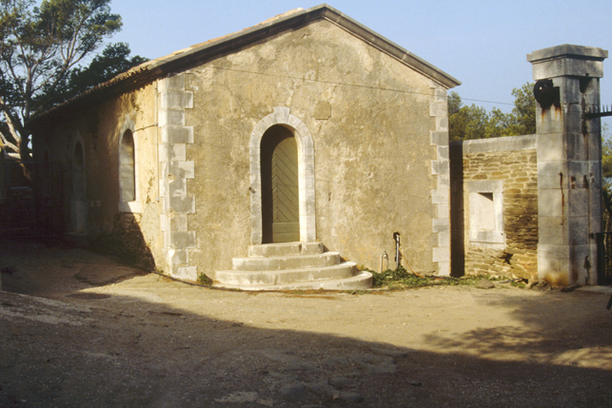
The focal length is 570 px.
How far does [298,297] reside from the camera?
8.81 m

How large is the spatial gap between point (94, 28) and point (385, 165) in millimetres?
19254

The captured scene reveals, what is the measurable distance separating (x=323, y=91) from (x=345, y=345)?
233 inches

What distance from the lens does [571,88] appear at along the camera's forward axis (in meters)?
10.3

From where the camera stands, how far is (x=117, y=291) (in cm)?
840

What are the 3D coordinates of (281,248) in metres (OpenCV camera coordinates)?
(-0.43, 0.78, 9.99)

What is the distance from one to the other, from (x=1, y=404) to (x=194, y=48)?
6.70 metres

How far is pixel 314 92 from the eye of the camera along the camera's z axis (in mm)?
10600

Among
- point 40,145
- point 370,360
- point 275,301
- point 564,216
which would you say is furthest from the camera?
point 40,145

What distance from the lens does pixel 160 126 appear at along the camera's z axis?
930 centimetres

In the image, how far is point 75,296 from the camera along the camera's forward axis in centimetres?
785

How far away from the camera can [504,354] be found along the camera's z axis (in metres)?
5.96

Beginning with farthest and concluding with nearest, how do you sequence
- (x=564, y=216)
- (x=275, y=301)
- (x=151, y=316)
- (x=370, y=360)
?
(x=564, y=216), (x=275, y=301), (x=151, y=316), (x=370, y=360)

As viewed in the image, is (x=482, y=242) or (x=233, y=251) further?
(x=482, y=242)

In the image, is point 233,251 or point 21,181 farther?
point 21,181

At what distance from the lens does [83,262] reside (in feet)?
35.0

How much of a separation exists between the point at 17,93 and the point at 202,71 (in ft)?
58.0

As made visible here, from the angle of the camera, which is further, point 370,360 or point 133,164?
point 133,164

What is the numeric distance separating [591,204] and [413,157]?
3.29 meters

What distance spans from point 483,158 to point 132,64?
16.8 meters

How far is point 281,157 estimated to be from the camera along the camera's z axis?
1055 centimetres

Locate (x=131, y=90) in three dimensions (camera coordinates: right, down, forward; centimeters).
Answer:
(-328, -213, 1064)

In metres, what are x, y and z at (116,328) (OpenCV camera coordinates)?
(-1.99, 1.31, 5.99)
